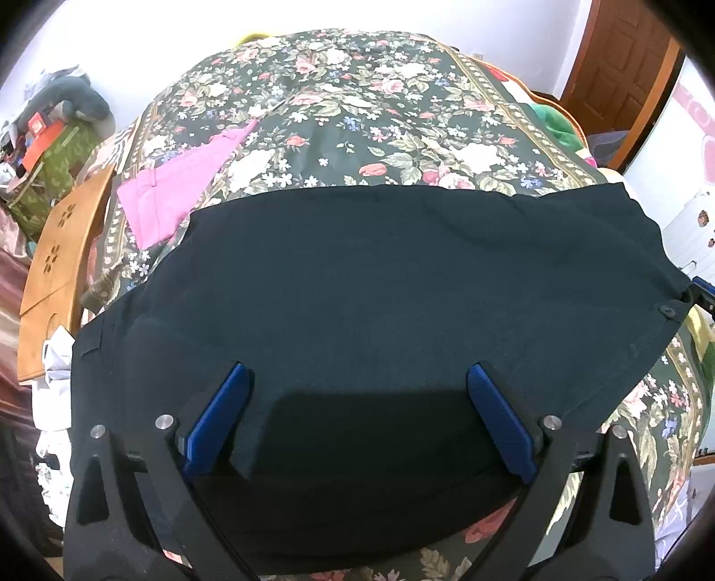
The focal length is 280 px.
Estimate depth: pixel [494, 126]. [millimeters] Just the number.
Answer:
294
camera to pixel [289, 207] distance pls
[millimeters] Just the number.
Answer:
192
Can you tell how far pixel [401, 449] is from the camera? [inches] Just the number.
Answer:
3.8
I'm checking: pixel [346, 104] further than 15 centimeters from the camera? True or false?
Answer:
True.
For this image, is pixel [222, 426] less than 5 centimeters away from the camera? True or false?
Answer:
False.
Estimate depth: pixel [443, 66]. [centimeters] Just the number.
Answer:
37.4
